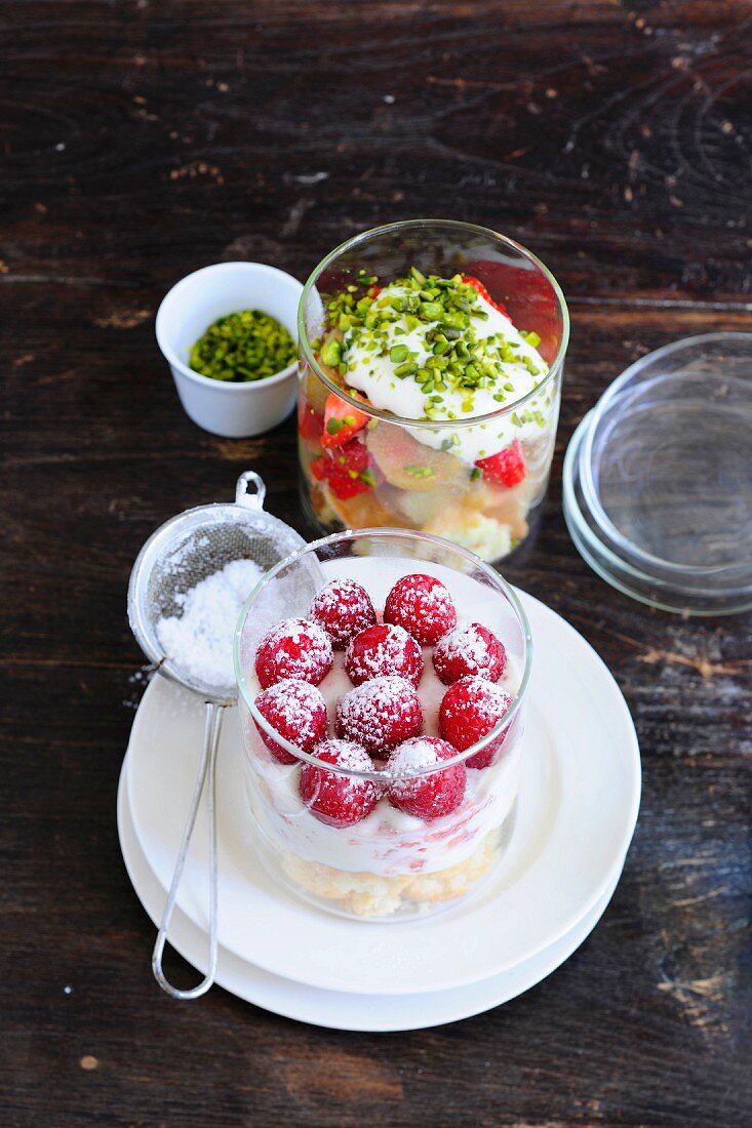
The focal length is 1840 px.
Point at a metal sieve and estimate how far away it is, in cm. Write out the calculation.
Location: (155, 601)
Endpoints: (177, 994), (240, 475)
Apparent size = √((240 − 177)² + (994 − 475)²) = 523 px
Real size ≈ 17.9 cm
Depth = focal length × real size ÷ apparent size = 1840 × 17.9 ÷ 523 = 63.0 cm
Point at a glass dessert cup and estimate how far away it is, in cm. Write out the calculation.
Location: (388, 834)
Endpoints: (381, 918), (388, 529)
Apparent size = √((388 − 381)² + (918 − 529)²) = 389 px
Real size ≈ 11.9 cm
Depth = focal length × real size ÷ apparent size = 1840 × 11.9 ÷ 389 = 56.3 cm
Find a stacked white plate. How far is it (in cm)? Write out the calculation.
Location: (420, 950)
Endpoints: (145, 904), (632, 823)
Apparent size = √((632 − 145)² + (904 − 823)²) = 494 px
Real size ≈ 15.6 cm
Depth = focal length × real size ÷ apparent size = 1840 × 15.6 ÷ 494 = 58.1 cm
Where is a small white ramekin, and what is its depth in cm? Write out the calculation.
Location: (198, 319)
Endpoints: (223, 263), (234, 437)
Apparent size = √((234 − 223)² + (437 − 263)²) = 174 px
Real size ≈ 6.3 cm
Depth = focal length × real size ÷ apparent size = 1840 × 6.3 ÷ 174 = 66.6 cm
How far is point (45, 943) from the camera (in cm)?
59.3
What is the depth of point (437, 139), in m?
0.76
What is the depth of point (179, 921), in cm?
58.3
